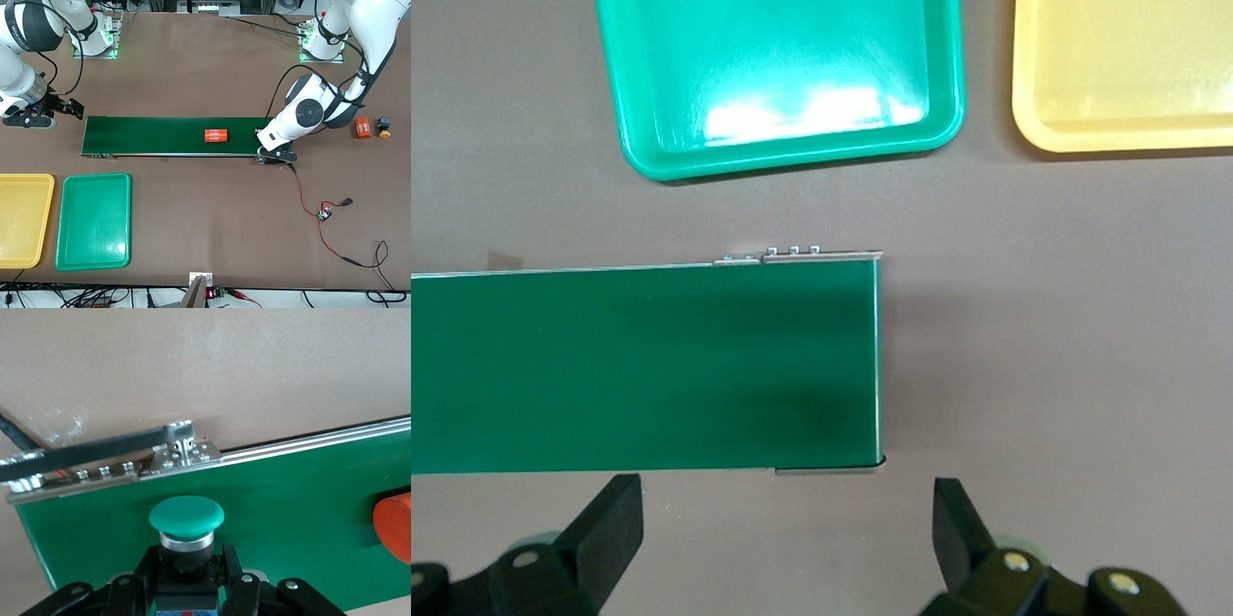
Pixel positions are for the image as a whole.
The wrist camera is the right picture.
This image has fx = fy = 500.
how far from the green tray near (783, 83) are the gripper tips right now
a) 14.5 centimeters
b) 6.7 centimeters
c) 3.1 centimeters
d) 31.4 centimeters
d)
